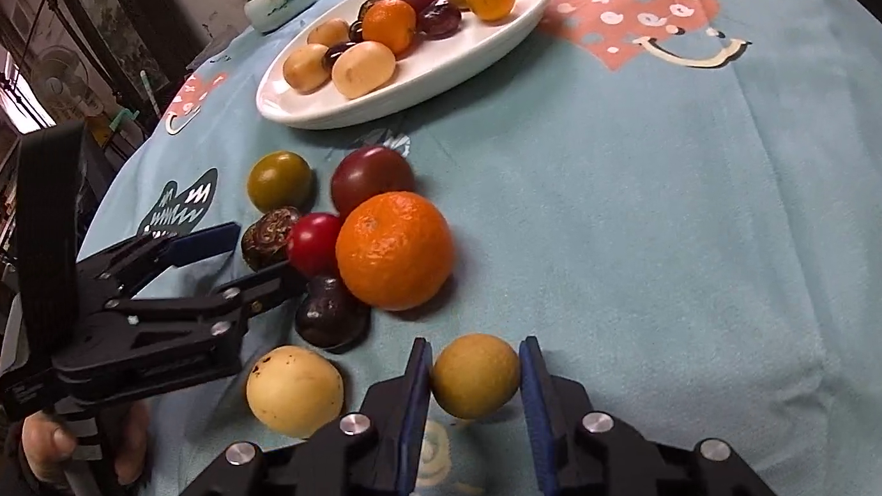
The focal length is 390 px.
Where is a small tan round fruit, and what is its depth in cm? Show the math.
Position in the image: (476, 375)
Edges: (470, 333), (480, 419)
Size in pixels = √((480 - 470)² + (419 - 333)²) = 87 px
Real size ≈ 2.6 cm
Depth = focal length × real size / size in pixels = 390 × 2.6 / 87 = 11.7 cm
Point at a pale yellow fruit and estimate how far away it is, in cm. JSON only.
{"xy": [294, 390], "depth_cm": 11.7}
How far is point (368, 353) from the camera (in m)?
0.152
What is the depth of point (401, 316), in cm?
15.7
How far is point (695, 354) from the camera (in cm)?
11.3
